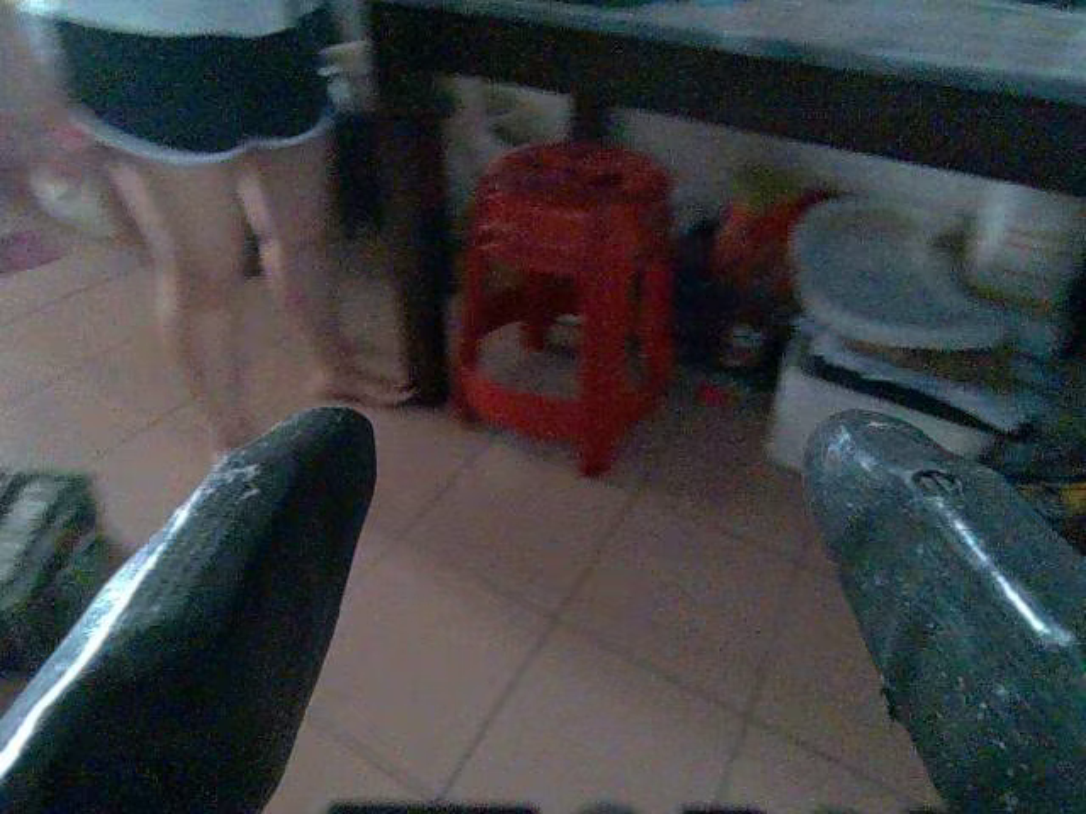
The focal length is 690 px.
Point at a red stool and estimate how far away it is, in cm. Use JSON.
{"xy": [570, 216], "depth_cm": 90.4}
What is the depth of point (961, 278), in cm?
105.6
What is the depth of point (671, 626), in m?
0.950
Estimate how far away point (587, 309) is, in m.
0.968
